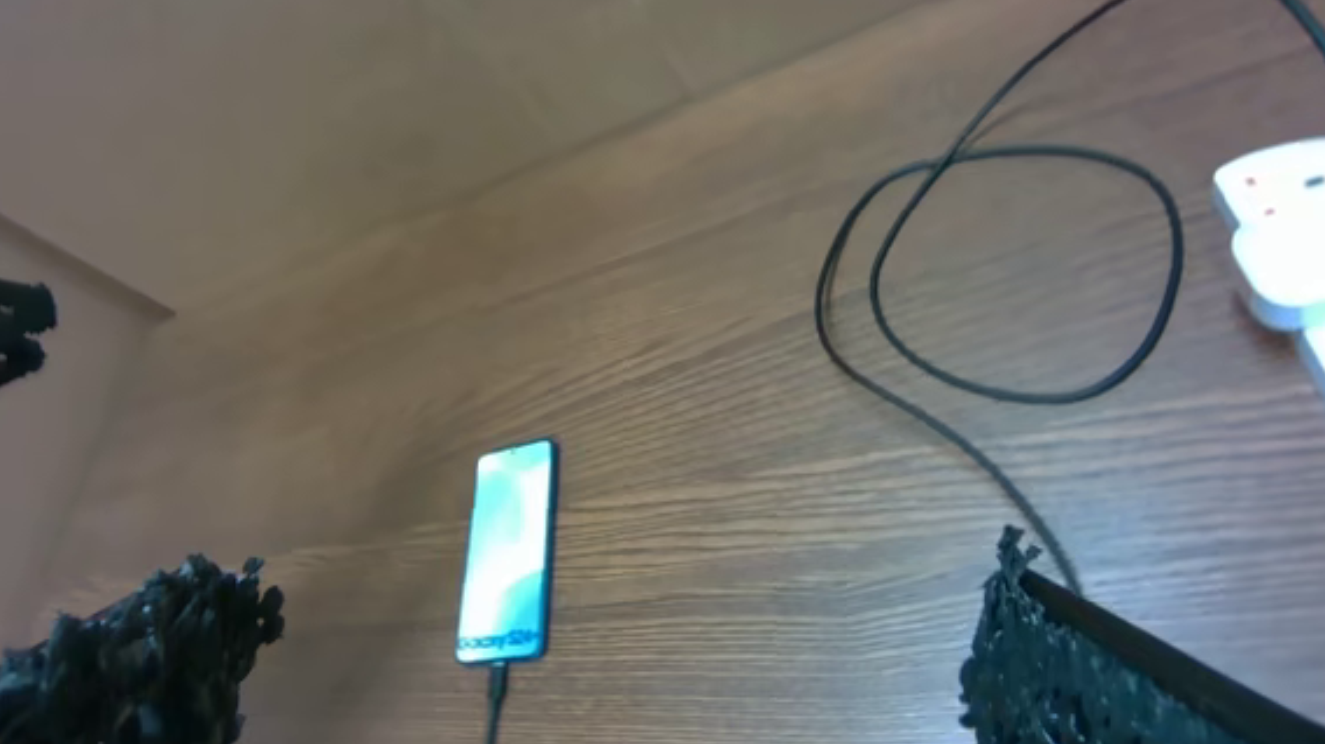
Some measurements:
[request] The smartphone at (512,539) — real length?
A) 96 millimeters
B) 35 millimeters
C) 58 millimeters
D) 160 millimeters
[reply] D
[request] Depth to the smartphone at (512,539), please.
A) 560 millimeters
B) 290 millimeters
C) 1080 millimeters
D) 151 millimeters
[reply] A
